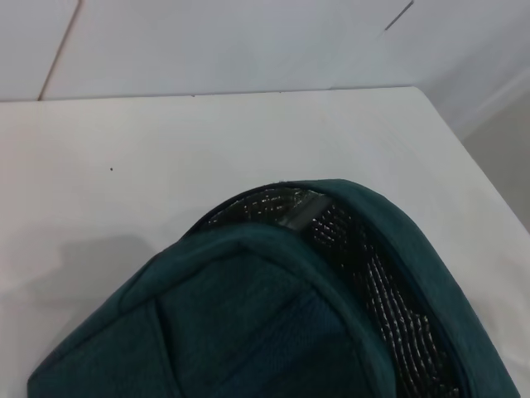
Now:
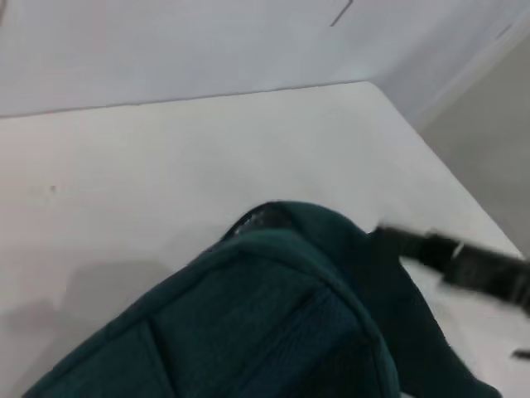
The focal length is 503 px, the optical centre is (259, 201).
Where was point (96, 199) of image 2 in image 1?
[149, 183]
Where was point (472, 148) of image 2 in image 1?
[513, 161]
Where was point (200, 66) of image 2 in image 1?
[253, 62]
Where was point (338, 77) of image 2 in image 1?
[384, 80]
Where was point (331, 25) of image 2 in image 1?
[384, 28]
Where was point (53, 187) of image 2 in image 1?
[110, 168]
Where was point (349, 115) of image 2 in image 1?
[392, 119]
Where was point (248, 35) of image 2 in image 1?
[303, 34]
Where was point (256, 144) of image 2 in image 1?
[300, 141]
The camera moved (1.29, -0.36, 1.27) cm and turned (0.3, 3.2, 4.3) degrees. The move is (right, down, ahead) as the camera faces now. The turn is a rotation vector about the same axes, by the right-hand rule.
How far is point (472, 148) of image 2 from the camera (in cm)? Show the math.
Match in image 1: (513, 161)
Lens distortion: small
With the camera's turn undone = (513, 161) rotated by (-0.3, -3.2, -4.3) degrees = (475, 147)
Parallax in x = 475 − 472 = 3 px, too small to triangulate
Depth by eye ≈ 149.2 cm
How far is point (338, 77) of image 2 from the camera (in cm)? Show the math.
Match in image 1: (384, 80)
Lens distortion: small
With the camera's turn undone = (384, 80) rotated by (-0.3, -3.2, -4.3) degrees = (345, 76)
Parallax in x = 345 − 338 = 7 px, too small to triangulate
Depth by eye ≈ 73.0 cm
